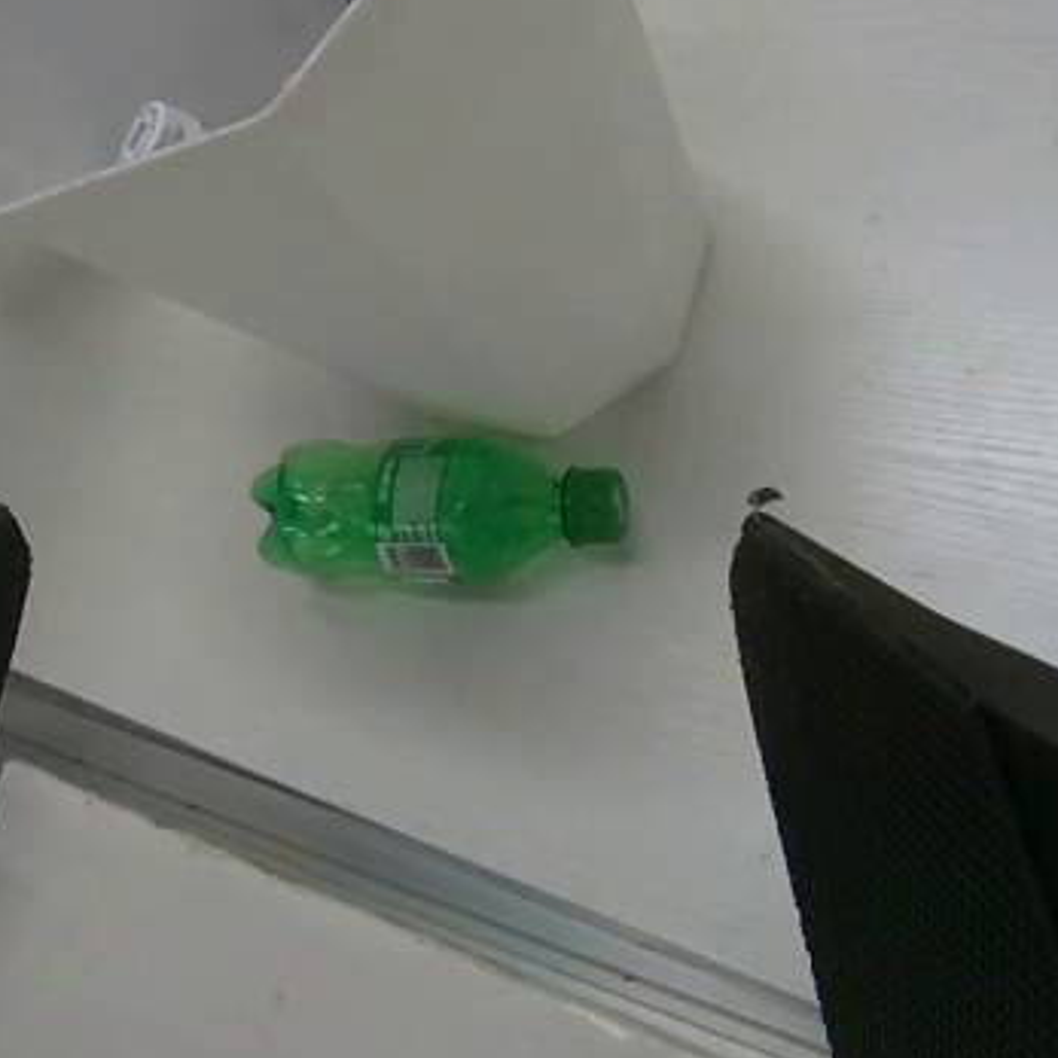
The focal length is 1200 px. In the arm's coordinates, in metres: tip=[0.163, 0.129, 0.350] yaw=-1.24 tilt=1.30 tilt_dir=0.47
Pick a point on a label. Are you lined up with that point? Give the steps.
Label: pixel (413, 550)
Where the gripper would land if lowered vertically: (844, 765)
Error right in the picture ≈ -0.148 m
Error up in the picture ≈ 0.085 m
Picture right, in the arm's axes = (cos(yaw), sin(yaw)) = (cos(-1.24), sin(-1.24)) = (0.325, -0.946)
Picture up, in the arm's axes = (-sin(yaw), cos(yaw)) = (0.946, 0.325)
Move = error right × picture right + error up × picture up = -0.148 × (0.325, -0.946) + 0.085 × (0.946, 0.325) = (0.032, 0.168) m
Target = tip + move = (0.163, 0.129) + (0.032, 0.168) = (0.195, 0.297) m
Distance to move = √(0.032² + 0.168²) = 0.171 m
Lined up (within 0.02 m)? 0.171 ≥ 0.02, so no
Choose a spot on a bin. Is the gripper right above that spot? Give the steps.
Bin: pixel (440, 199)
Where the gripper would land if lowered vertically: (844, 765)
Error right in the picture ≈ -0.054 m
Error up in the picture ≈ 0.133 m
Picture right, in the arm's axes = (cos(yaw), sin(yaw)) = (cos(-1.24), sin(-1.24)) = (0.325, -0.946)
Picture up, in the arm's axes = (-sin(yaw), cos(yaw)) = (0.946, 0.325)
Move = error right × picture right + error up × picture up = -0.054 × (0.325, -0.946) + 0.133 × (0.946, 0.325) = (0.108, 0.094) m
Target = tip + move = (0.163, 0.129) + (0.108, 0.094) = (0.271, 0.223) m
Distance to move = √(0.108² + 0.094²) = 0.143 m
Lined up (within 0.02 m)? 0.143 ≥ 0.02, so no
